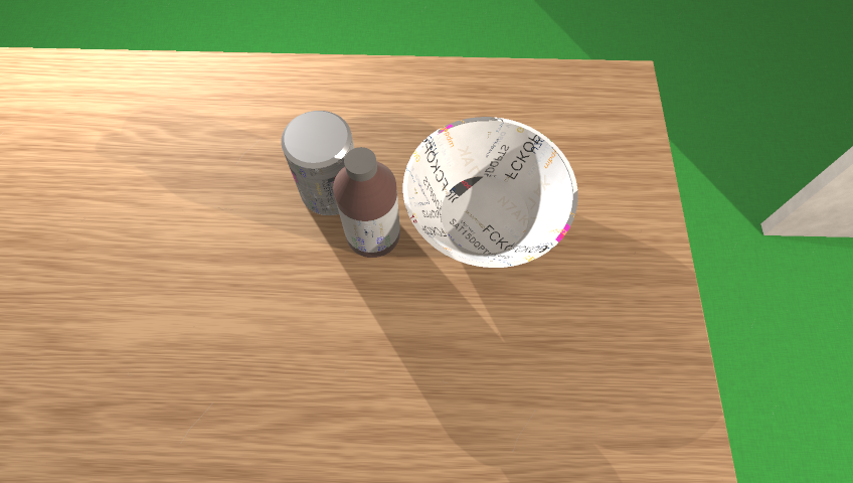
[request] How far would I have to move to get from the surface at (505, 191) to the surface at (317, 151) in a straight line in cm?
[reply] 23.3 centimetres
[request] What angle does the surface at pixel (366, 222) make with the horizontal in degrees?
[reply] 90°
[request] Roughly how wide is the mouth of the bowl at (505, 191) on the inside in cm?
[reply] 18.0 centimetres
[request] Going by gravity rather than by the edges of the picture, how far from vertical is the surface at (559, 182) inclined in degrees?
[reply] 31°
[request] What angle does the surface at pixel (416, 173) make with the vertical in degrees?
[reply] 30°
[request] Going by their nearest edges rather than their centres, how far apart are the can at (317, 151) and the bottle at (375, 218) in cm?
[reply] 1.0 centimetres
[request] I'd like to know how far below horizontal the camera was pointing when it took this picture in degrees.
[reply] 64°
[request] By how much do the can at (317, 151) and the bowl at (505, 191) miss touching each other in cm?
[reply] 5.7 centimetres
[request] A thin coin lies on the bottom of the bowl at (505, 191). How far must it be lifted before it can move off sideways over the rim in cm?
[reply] 6.1 centimetres
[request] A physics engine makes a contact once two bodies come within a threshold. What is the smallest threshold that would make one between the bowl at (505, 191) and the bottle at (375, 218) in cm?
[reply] 0.7 centimetres
